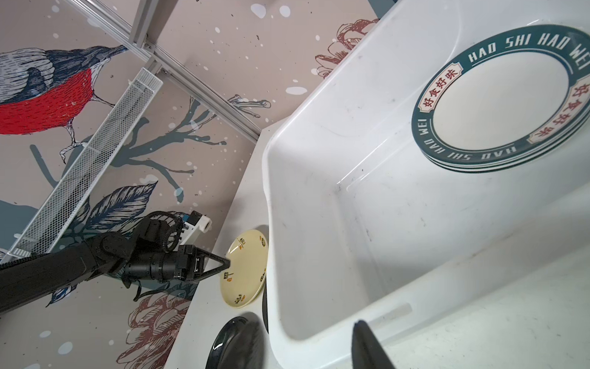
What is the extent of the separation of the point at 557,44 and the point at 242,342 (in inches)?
15.67

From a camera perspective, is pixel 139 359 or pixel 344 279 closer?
pixel 344 279

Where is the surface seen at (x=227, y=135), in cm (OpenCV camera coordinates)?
(-23.0, -15.7, 88.6)

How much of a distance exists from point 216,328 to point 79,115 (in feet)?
1.897

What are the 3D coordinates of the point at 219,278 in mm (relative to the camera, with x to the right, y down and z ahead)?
(-185, 218, 635)

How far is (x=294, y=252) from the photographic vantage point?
29.3cm

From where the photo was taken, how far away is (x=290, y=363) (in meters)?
0.192

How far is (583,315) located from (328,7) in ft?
1.791

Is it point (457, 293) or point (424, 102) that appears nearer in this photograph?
point (457, 293)

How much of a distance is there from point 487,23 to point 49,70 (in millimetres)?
876

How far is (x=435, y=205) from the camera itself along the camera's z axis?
31.2cm

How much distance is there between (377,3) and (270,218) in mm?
419

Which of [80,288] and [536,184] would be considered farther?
[80,288]

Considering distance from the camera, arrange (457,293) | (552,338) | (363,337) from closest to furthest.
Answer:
(363,337) < (457,293) < (552,338)

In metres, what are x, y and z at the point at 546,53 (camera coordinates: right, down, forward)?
(0.279, -0.136, 0.271)

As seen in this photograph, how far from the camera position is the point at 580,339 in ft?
0.607

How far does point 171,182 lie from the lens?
760 millimetres

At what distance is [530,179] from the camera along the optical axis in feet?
0.824

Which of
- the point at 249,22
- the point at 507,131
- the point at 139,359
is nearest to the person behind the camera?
the point at 507,131

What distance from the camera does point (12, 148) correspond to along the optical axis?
0.570 m

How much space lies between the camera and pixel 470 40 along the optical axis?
0.342 meters

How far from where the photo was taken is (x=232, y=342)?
470mm

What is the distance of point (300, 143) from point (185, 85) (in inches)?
22.13
